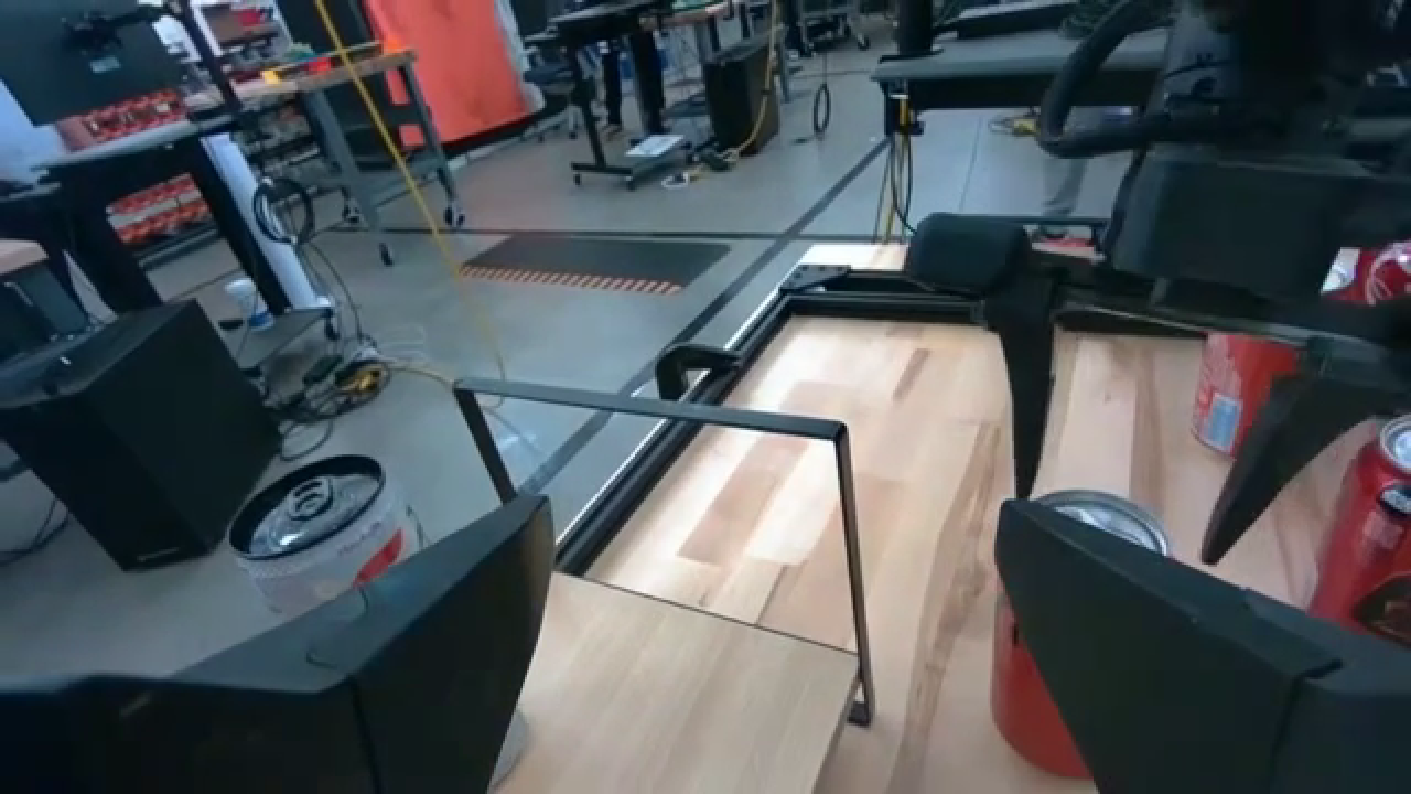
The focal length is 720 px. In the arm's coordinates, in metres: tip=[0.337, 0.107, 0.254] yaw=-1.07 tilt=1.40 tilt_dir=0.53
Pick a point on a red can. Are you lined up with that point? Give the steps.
Red can: at (1030, 726)
Spot straight below the gripper: below the image
Error right in the image ~ 0.089 m
Error up in the image ~ 0.113 m
Image right, in the arm's axes = (cos(yaw), sin(yaw)) = (cos(-1.07), sin(-1.07)) = (0.480, -0.877)
Image up, in the arm's axes = (-sin(yaw), cos(yaw)) = (0.877, 0.480)
Move = error right * image right + error up * image up = 0.089 * (0.480, -0.877) + 0.113 * (0.877, 0.480) = (0.142, -0.024) m
Target = tip + move = (0.337, 0.107) + (0.142, -0.024) = (0.479, 0.083) m
Distance to move = sqrt(0.142**2 + (-0.024)**2) = 0.144 m
Lined up (within 0.02 m)? 0.144 >= 0.02, so no
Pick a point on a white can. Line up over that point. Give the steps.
White can: at (325, 528)
Spot straight below the gripper: below the image
Error right in the image ~ -0.155 m
Error up in the image ~ 0.102 m
Image right, in the arm's axes = (cos(yaw), sin(yaw)) = (cos(-1.07), sin(-1.07)) = (0.480, -0.877)
Image up, in the arm's axes = (-sin(yaw), cos(yaw)) = (0.877, 0.480)
Move = error right * image right + error up * image up = -0.155 * (0.480, -0.877) + 0.102 * (0.877, 0.480) = (0.015, 0.185) m
Target = tip + move = (0.337, 0.107) + (0.015, 0.185) = (0.352, 0.292) m
Distance to move = sqrt(0.015**2 + 0.185**2) = 0.186 m
Already lined up (within 0.02 m)? 0.186 >= 0.02, so no
